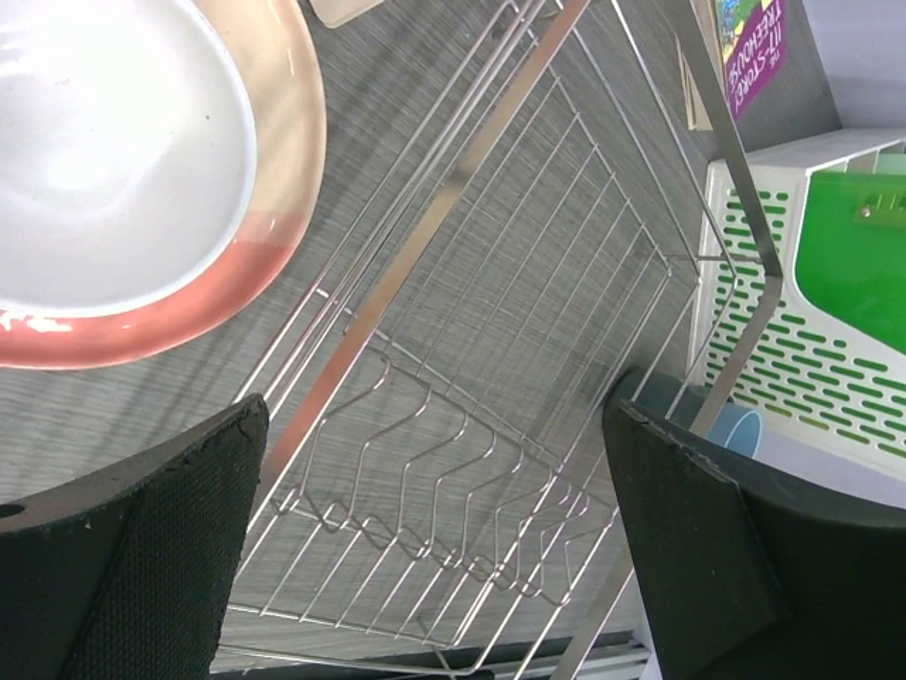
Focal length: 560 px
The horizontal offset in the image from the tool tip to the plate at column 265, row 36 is 8 centimetres left.
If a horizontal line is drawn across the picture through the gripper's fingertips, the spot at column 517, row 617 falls below it.
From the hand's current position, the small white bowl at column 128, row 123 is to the left.
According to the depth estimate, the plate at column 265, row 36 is 25 centimetres from the camera.
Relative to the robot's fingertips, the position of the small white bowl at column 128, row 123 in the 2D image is higher.
